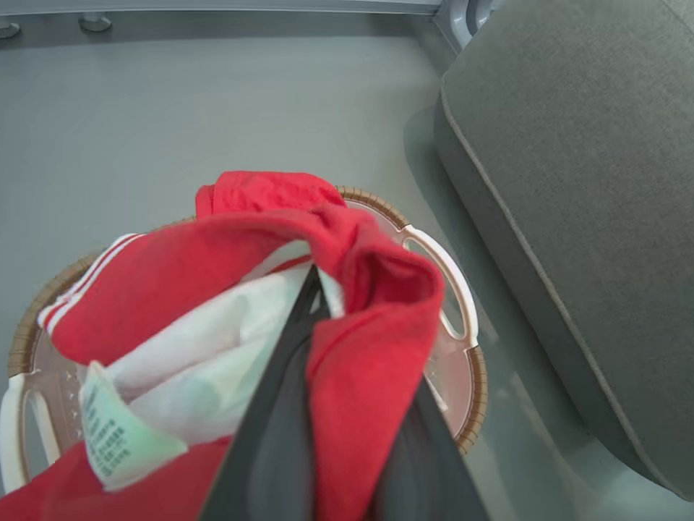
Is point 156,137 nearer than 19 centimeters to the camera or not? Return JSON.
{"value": false}

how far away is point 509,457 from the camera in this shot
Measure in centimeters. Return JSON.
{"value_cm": 44}

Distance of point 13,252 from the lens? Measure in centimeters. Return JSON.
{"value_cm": 32}

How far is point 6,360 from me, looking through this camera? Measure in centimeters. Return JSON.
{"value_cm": 29}

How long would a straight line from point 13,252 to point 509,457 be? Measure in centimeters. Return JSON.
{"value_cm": 59}

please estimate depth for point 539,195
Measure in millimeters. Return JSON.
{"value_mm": 375}

